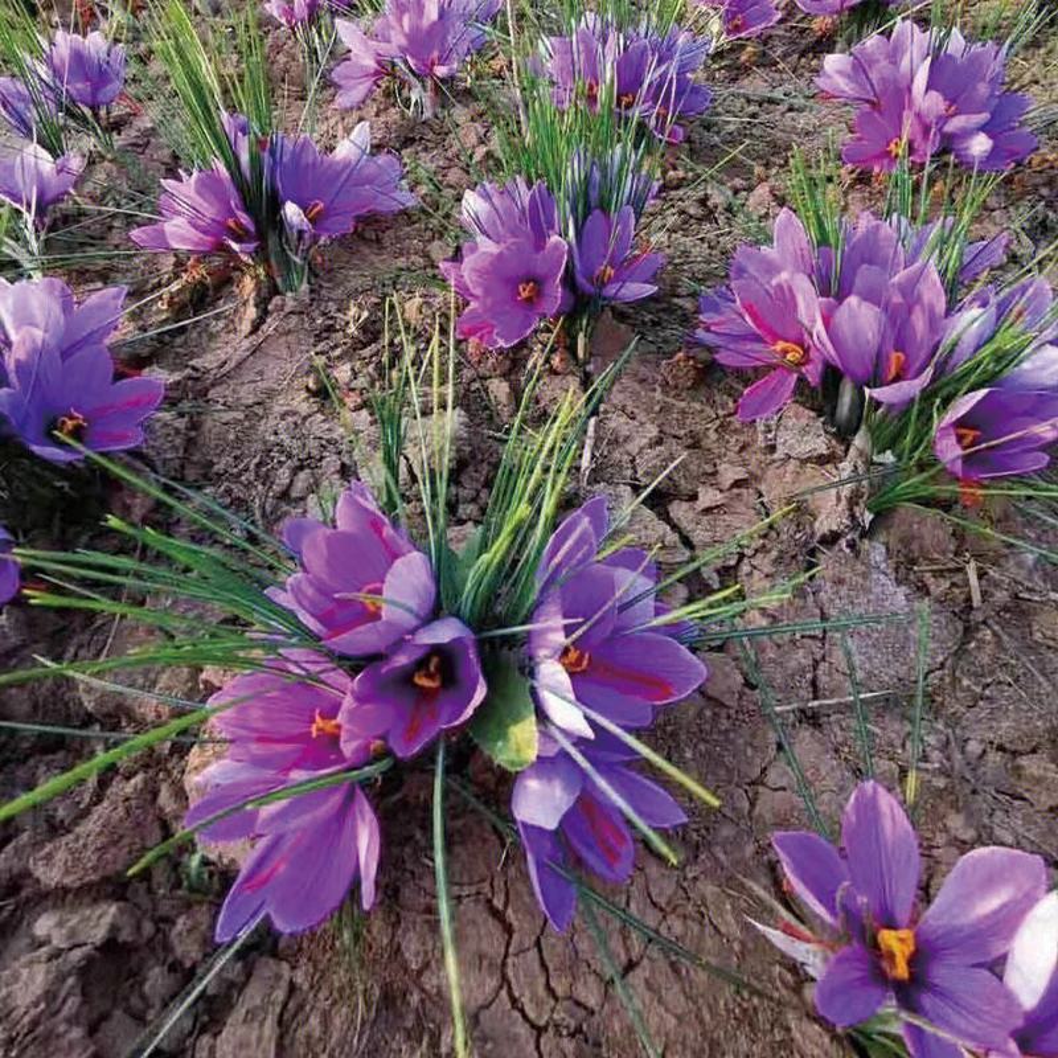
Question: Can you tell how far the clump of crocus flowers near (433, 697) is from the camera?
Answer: I'd estimate 33.1 centimetres.

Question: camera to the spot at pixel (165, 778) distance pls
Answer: It's 36.7 centimetres away.

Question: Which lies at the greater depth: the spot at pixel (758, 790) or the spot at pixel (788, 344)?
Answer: I think the spot at pixel (788, 344).

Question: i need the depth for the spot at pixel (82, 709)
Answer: About 38.6 centimetres.

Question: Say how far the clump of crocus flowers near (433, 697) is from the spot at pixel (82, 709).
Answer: I get 13.5 centimetres.

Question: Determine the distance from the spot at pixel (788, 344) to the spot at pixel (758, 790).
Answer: About 16.9 centimetres.

